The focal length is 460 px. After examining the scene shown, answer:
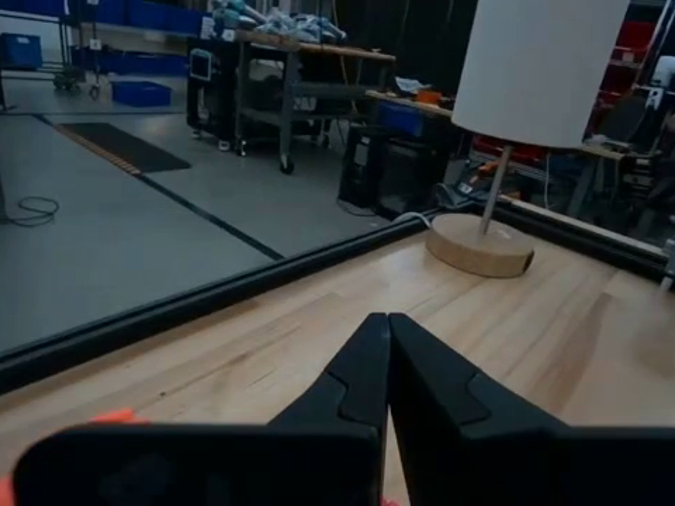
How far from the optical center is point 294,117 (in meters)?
3.818

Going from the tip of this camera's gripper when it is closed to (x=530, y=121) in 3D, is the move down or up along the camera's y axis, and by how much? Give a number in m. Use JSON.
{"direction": "up", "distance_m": 0.161}

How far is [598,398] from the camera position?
0.377m

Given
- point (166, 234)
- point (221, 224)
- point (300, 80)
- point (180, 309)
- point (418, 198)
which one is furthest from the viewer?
point (300, 80)

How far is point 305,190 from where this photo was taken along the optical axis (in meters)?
3.434

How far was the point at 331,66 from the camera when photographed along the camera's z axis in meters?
4.027

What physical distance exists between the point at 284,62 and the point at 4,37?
273.0cm

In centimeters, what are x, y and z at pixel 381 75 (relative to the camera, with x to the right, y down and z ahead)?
(37.2, -149.2, 382.3)

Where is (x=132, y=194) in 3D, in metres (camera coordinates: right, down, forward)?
(-1.282, -0.365, 2.884)

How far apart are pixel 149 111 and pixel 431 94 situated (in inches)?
129.25

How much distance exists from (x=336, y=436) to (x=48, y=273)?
229.0 centimetres

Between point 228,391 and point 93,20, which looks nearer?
point 228,391

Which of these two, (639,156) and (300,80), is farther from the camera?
(300,80)

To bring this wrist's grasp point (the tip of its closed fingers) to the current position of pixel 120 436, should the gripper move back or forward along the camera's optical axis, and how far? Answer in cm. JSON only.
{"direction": "back", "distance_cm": 7.4}

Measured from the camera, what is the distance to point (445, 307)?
0.479 m

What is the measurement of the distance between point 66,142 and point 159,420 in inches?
158.39

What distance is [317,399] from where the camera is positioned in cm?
6.4

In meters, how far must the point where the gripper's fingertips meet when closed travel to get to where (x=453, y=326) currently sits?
0.357

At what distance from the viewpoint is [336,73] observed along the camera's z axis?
13.378ft

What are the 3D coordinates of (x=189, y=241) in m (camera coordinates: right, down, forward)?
(-0.785, -0.062, 2.432)

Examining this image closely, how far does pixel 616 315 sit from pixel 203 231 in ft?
7.606

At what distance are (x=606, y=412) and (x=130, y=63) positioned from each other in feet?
17.922

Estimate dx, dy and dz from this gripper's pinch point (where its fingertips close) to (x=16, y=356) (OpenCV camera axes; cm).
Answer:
(-23.0, 5.0, 20.1)

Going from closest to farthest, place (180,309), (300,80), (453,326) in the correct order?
1. (180,309)
2. (453,326)
3. (300,80)

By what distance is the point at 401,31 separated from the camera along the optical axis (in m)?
3.987

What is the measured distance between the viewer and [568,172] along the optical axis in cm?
303.9

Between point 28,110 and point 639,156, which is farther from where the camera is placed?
point 28,110
